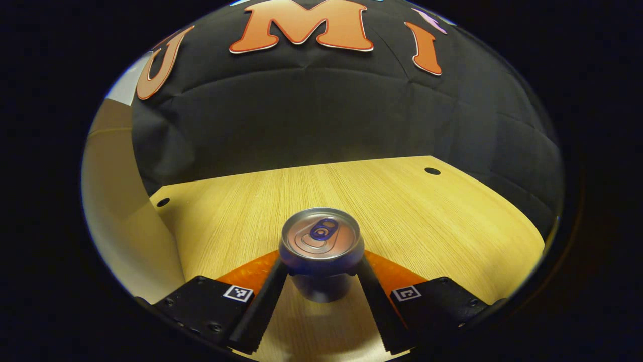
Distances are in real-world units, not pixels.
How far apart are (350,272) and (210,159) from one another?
1.576 feet

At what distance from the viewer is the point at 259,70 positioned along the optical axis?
278 mm

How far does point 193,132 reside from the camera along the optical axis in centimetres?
32.6

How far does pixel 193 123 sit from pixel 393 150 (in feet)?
2.085

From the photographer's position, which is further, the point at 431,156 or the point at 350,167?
the point at 431,156

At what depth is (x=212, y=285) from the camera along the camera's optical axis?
0.060 metres

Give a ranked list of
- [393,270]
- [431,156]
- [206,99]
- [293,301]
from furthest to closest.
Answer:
[431,156], [206,99], [293,301], [393,270]

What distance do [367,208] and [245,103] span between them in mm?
398

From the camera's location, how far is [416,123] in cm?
46.1

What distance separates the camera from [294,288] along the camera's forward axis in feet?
0.517

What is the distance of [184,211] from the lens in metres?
0.295

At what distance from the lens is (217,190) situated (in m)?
0.379

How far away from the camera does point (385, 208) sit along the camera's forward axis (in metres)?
0.288

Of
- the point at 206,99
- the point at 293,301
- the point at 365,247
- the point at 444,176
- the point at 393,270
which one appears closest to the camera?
the point at 393,270

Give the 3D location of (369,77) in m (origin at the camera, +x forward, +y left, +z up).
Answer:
(0.339, -0.138, 0.335)

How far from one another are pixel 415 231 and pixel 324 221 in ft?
0.665

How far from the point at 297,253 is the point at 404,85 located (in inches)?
22.36

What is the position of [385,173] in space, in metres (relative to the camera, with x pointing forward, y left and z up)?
(0.412, -0.178, 0.032)

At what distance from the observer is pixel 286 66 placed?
28.8 centimetres

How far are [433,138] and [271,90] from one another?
57.5 cm

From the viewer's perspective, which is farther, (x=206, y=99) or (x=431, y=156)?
(x=431, y=156)

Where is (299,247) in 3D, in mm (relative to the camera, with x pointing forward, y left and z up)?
(99, 14, -48)

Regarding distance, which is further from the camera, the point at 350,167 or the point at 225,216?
the point at 350,167
